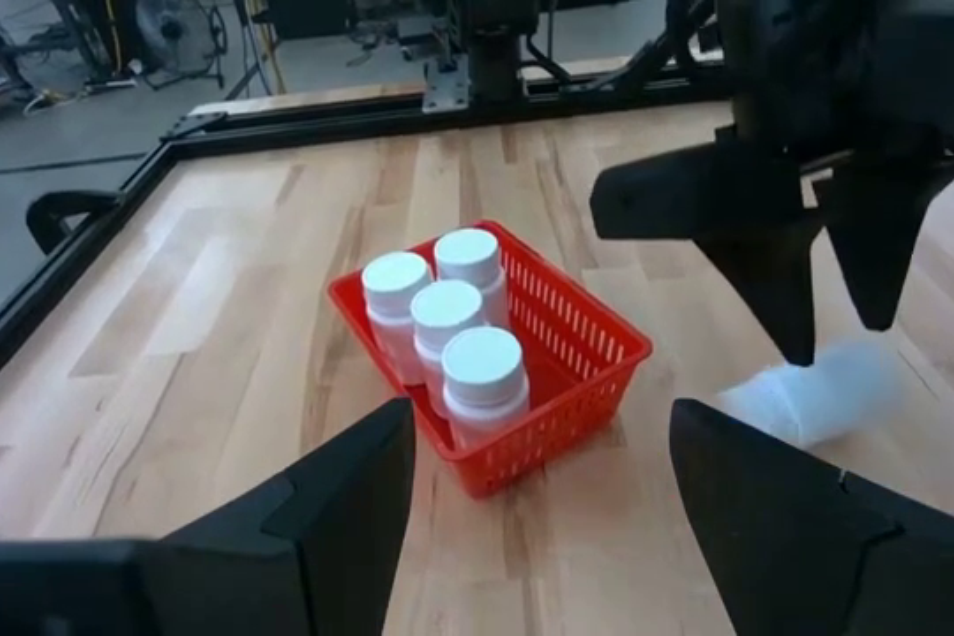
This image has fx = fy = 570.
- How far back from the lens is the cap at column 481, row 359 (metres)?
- 0.249 m
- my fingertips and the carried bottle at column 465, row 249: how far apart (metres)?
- 0.214 m
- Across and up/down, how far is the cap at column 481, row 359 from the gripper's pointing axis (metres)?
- 0.016 m left, 0.044 m down
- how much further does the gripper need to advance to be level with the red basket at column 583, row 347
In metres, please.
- 0.191 m
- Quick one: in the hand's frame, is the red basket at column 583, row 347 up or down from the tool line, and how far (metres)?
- 0.063 m down
